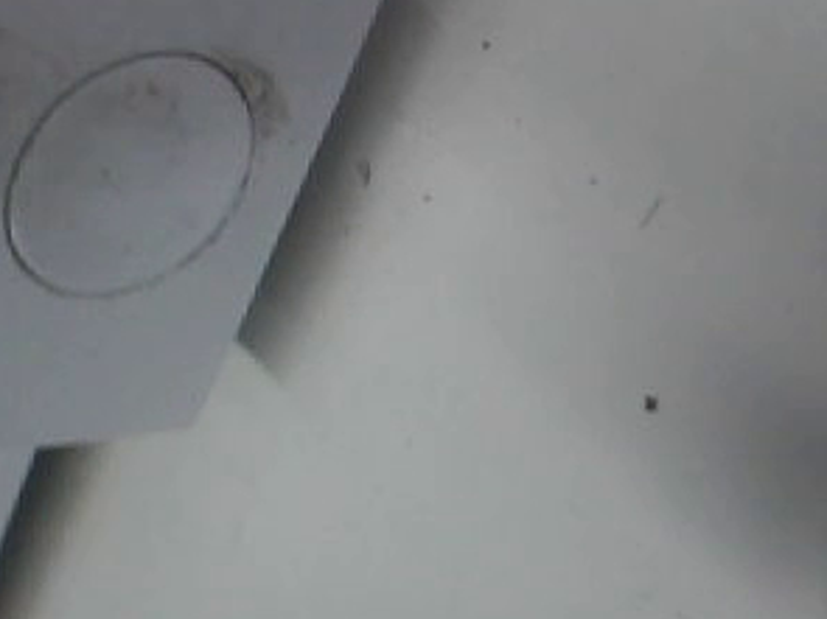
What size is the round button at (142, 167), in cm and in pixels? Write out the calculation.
Real size ≈ 3.4 cm
Edges: (17, 251), (245, 99)
Size in pixels = √((245 - 17)² + (251 - 99)²) = 274 px
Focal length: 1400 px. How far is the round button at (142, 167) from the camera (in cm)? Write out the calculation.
Distance from the camera = focal length × real size / size in pixels = 1400 × 3.4 / 274 = 17.4 cm
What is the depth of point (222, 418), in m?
0.241
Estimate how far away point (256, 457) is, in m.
0.236
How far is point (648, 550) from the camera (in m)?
0.175
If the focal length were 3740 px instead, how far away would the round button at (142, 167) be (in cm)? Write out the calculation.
Distance from the camera = focal length × real size / size in pixels = 3740 × 3.4 / 274 = 46.4 cm
